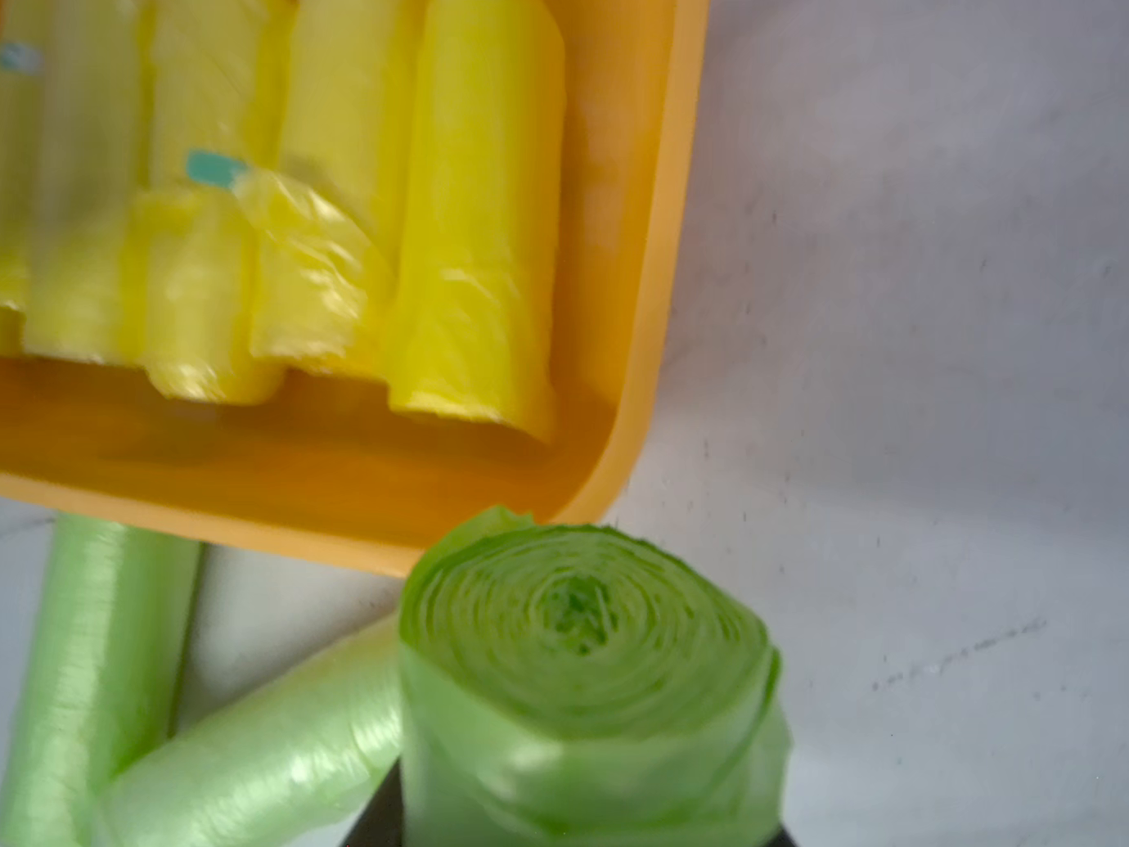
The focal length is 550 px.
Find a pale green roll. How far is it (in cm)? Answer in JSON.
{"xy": [276, 768], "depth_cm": 17.9}
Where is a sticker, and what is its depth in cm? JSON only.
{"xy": [211, 168], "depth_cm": 18.7}
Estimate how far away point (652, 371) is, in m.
0.132
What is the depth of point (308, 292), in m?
0.180
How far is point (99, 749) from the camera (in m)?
0.207
